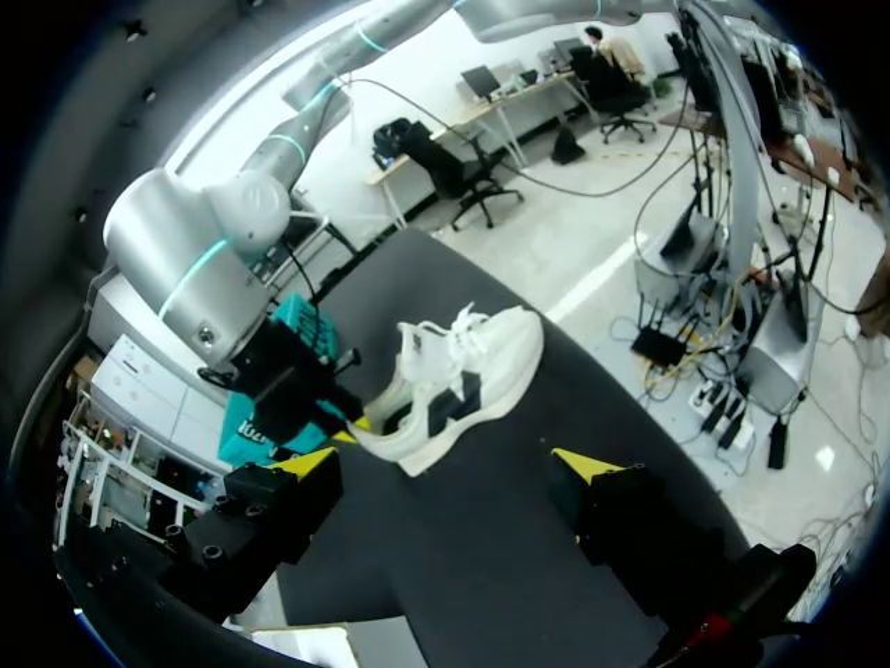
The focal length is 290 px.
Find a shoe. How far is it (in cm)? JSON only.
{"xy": [462, 376], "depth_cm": 35.7}
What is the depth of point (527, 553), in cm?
24.9
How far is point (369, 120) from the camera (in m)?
2.363
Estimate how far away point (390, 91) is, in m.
2.233
